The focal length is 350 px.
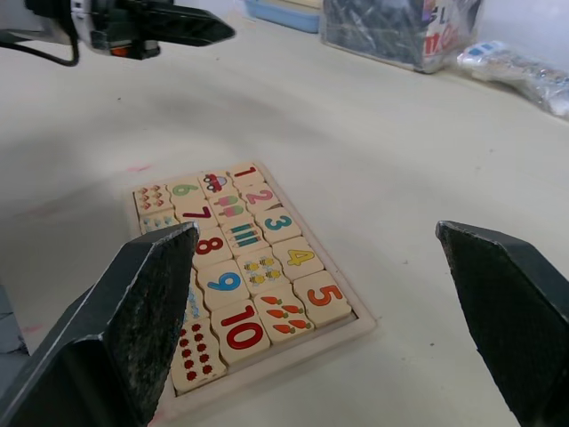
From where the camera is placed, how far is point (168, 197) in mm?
300

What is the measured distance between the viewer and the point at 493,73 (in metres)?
0.493

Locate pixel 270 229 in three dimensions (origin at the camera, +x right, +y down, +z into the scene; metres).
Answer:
(-0.010, 0.014, 0.272)

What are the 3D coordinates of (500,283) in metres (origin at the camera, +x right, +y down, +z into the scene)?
(0.046, 0.015, 0.072)

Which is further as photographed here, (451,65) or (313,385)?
(451,65)

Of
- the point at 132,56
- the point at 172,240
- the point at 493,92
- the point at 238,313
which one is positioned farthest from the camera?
the point at 493,92

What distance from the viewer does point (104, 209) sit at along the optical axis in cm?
29.1

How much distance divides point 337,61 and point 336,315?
1.608 feet

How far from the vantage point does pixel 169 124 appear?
15.86 inches

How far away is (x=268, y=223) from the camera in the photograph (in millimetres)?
277

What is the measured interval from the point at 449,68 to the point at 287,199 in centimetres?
41.9

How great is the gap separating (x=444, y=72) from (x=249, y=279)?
50.7 centimetres

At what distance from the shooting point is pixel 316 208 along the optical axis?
29.6 cm

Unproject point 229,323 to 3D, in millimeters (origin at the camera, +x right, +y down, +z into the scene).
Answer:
(-33, 68, 210)

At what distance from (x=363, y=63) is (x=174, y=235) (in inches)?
22.66

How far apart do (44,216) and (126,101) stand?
0.220m

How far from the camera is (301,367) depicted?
0.193 meters

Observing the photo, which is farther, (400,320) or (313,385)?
(400,320)

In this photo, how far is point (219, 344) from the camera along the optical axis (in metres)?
0.201

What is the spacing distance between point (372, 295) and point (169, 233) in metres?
0.175

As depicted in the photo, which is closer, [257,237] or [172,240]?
[172,240]

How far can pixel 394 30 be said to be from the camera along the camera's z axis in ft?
1.784

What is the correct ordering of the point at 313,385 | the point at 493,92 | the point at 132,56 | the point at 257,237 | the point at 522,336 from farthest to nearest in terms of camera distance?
the point at 493,92 → the point at 132,56 → the point at 257,237 → the point at 313,385 → the point at 522,336
